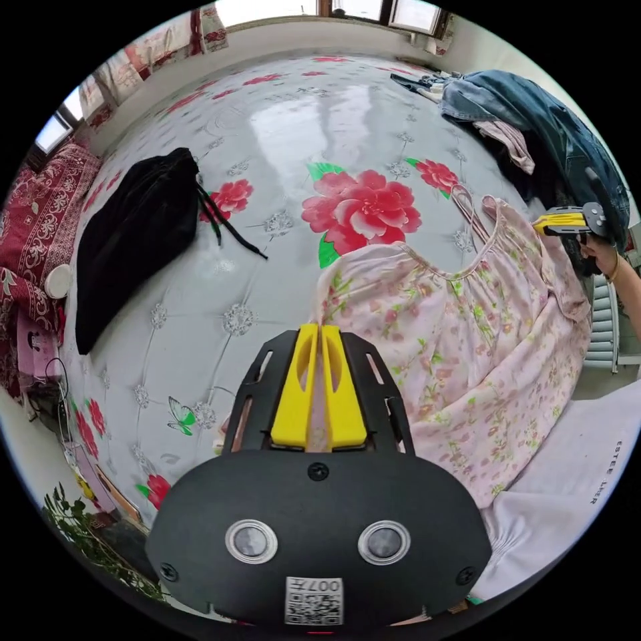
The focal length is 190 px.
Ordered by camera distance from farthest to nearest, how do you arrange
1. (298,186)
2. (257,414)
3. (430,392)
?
(298,186), (430,392), (257,414)

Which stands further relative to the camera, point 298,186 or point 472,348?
point 298,186

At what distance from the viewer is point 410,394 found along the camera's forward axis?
0.580 feet

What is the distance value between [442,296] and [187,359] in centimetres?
31.0

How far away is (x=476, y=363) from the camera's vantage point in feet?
0.580

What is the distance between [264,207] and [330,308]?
0.161 meters

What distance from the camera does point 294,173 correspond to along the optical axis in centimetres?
21.6

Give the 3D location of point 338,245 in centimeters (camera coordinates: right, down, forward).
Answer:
(1.8, -9.2, 20.3)

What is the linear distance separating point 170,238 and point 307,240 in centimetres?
18.6

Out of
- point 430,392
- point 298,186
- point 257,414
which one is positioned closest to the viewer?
point 257,414

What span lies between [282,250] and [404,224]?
0.510ft

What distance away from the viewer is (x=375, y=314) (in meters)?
0.196

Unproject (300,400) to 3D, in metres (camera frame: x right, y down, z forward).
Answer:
(-0.009, 0.031, 0.074)

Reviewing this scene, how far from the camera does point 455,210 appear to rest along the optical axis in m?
0.207

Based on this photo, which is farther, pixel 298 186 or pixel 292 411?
pixel 298 186

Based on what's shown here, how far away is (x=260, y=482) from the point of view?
1.64 inches

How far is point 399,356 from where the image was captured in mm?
182

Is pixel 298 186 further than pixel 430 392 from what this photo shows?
Yes

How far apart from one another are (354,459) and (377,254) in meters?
0.198

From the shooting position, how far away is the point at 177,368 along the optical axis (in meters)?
0.190

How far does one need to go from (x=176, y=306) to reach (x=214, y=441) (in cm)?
17.7

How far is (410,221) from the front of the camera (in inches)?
8.09

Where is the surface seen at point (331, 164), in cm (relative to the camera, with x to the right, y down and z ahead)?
(1.4, -23.8, 21.7)
